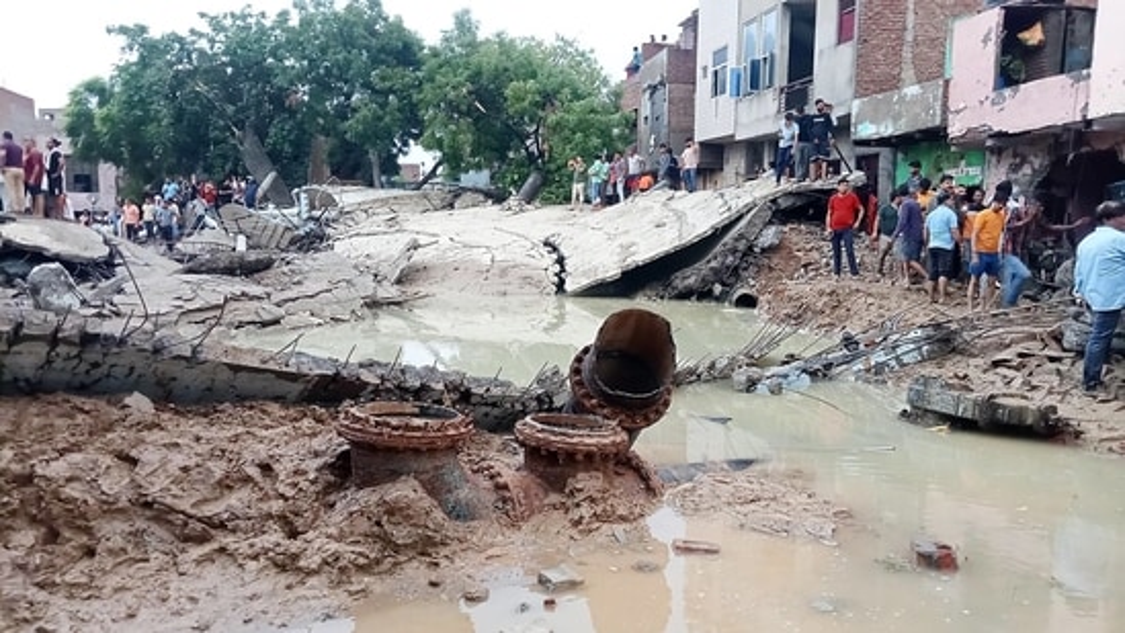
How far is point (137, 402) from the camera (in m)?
5.54
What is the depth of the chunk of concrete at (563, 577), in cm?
474.6
